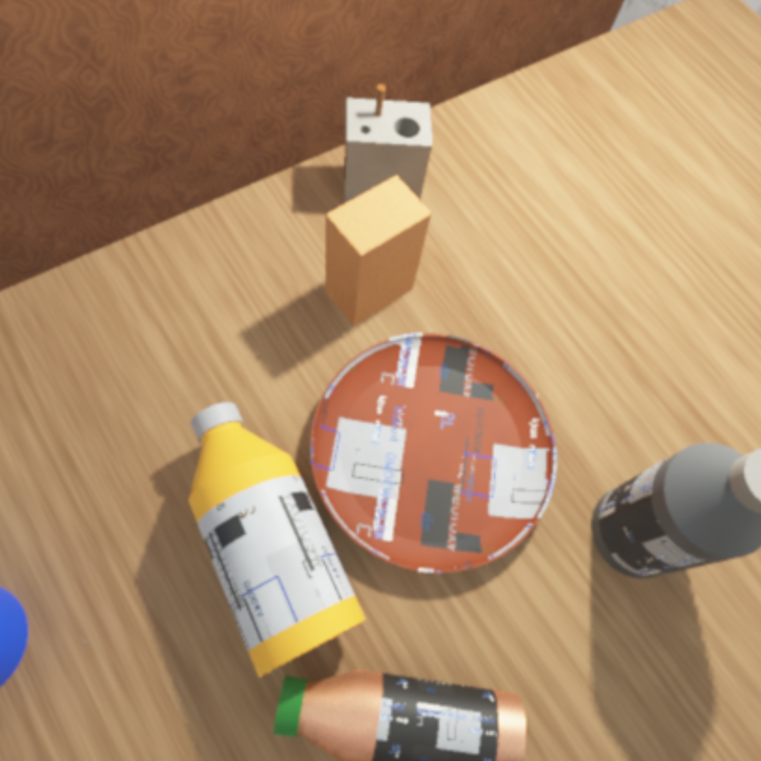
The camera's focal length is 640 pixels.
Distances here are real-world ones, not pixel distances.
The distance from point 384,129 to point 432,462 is 24.8 cm.
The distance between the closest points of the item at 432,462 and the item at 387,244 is 2.8 cm.
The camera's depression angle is 67 degrees.
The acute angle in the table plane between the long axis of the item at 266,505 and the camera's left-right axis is 64 degrees.
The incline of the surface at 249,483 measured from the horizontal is 6 degrees.
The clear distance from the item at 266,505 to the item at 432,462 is 1.1 cm.
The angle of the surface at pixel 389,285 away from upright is 0 degrees.
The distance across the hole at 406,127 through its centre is 2.1 cm.
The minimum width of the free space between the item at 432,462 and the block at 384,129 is 12.8 cm.
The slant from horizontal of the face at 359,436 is 0 degrees.
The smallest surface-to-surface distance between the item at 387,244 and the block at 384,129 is 4.9 cm.
